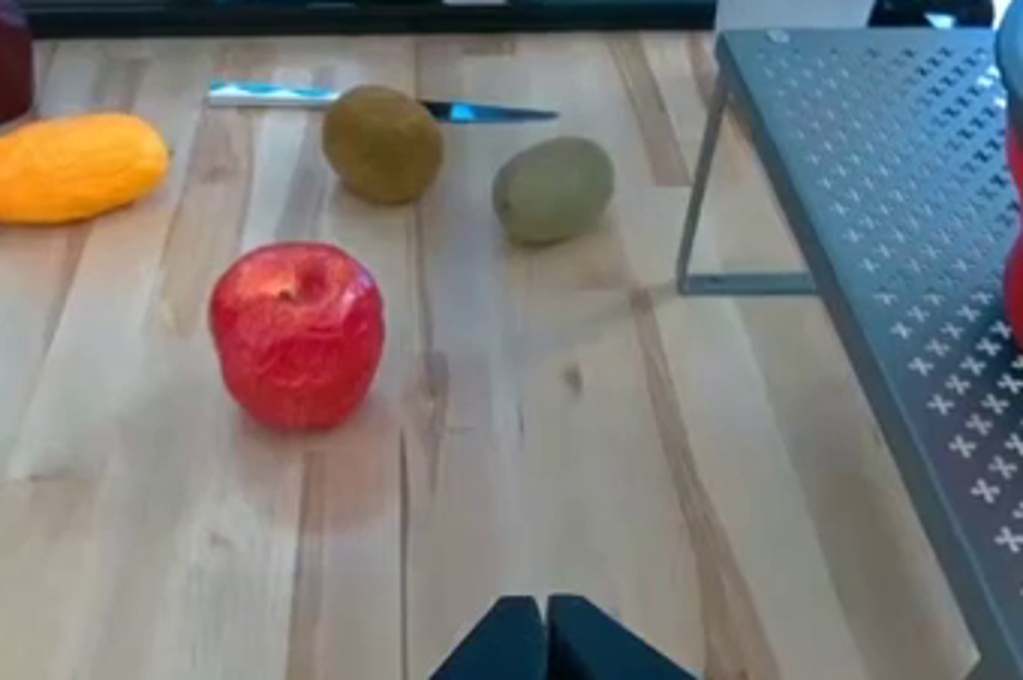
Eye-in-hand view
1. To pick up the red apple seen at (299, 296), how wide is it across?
About 7.0 cm
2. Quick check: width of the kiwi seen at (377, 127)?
About 7.1 cm
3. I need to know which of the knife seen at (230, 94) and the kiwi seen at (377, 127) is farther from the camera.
The knife
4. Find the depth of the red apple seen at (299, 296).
About 40.6 cm
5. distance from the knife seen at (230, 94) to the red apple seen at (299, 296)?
About 31.0 cm
